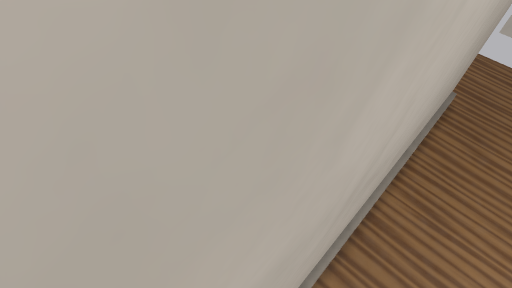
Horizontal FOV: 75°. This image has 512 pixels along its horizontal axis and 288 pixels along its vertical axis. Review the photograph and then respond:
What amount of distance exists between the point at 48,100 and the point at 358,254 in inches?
54.37

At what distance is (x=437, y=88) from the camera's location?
0.952 meters

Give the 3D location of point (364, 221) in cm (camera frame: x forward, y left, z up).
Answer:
(140.9, -45.4, -32.5)

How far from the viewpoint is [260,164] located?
7.84 inches

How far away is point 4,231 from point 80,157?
0.083ft

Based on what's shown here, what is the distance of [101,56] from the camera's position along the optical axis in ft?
0.258

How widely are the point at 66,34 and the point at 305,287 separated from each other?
1.182m

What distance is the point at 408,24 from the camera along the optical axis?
0.938 feet

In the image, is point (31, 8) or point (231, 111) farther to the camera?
point (231, 111)

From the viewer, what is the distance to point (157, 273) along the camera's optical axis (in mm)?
172

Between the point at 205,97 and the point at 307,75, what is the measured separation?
78 millimetres

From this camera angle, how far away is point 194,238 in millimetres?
184

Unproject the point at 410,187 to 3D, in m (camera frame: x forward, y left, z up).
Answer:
(1.558, -0.715, -0.201)

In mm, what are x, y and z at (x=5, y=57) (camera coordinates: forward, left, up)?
(63, 47, 16)

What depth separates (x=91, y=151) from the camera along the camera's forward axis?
3.64 inches

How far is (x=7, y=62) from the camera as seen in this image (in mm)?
64

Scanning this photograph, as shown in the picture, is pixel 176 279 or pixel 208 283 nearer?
pixel 176 279

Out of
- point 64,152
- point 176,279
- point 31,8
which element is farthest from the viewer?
point 176,279

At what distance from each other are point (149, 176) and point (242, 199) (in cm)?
9.7

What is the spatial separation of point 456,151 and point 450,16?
1.555 metres

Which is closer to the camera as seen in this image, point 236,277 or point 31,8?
point 31,8

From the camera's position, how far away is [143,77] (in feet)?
0.302

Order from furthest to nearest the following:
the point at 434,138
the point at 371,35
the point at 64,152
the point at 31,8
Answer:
the point at 434,138 > the point at 371,35 > the point at 64,152 > the point at 31,8
